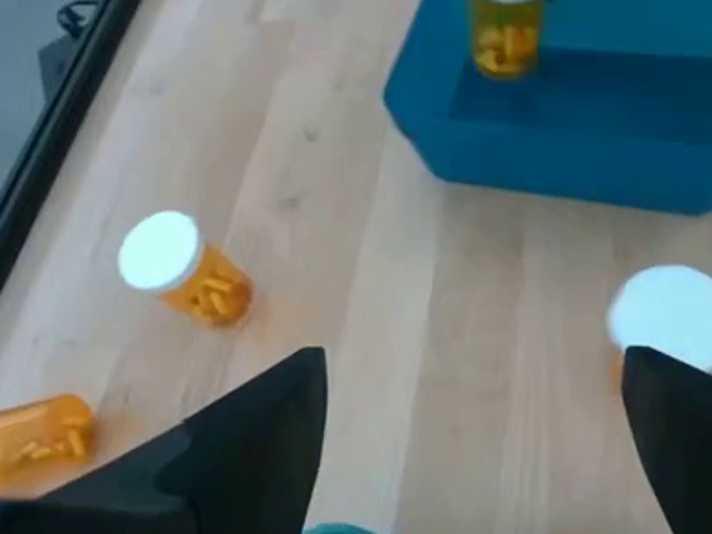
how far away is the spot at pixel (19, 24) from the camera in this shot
87.4 inches.

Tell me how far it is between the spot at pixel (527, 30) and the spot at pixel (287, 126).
7.1 inches

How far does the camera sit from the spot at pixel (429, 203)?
I'd estimate 13.7 inches.

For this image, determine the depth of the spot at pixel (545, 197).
12.8 inches, roughly.

